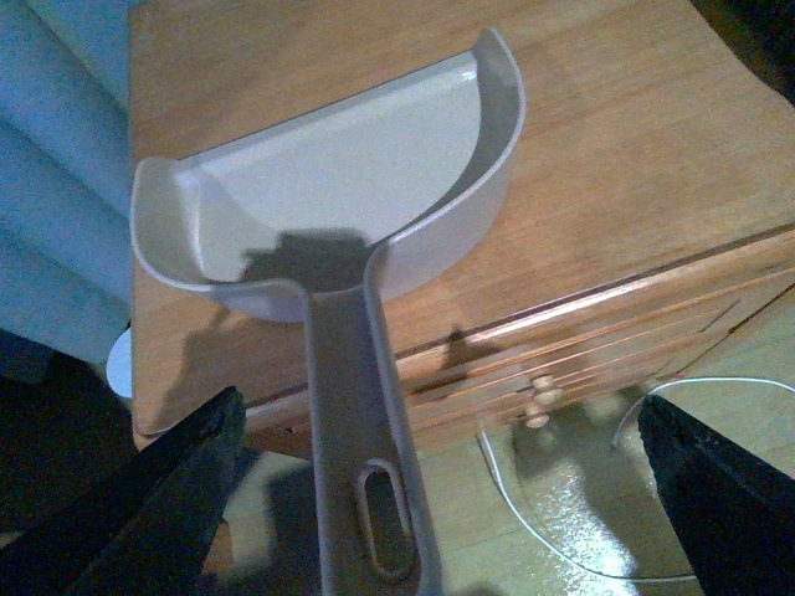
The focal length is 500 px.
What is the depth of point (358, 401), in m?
0.171
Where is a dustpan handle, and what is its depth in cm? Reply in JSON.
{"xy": [363, 443], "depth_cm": 16.0}
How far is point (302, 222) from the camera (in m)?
0.299
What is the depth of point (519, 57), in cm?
31.3
